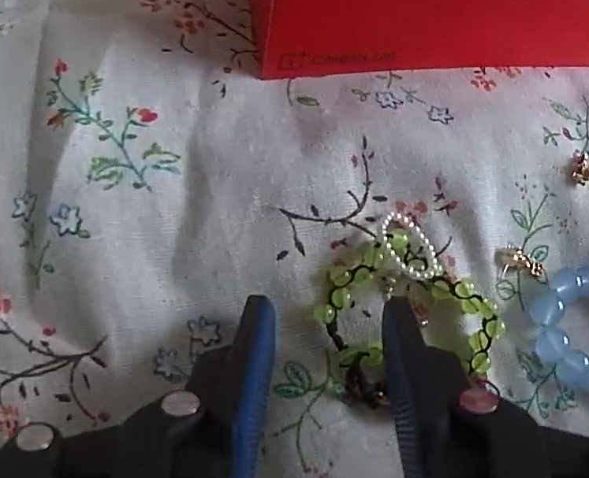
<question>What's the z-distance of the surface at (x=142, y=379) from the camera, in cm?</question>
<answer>~11.7 centimetres</answer>
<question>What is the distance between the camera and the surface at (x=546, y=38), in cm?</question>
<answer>~15.6 centimetres</answer>
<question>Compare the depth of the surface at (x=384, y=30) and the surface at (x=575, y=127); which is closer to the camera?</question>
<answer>the surface at (x=384, y=30)</answer>
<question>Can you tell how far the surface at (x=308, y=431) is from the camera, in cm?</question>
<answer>~12.0 centimetres</answer>
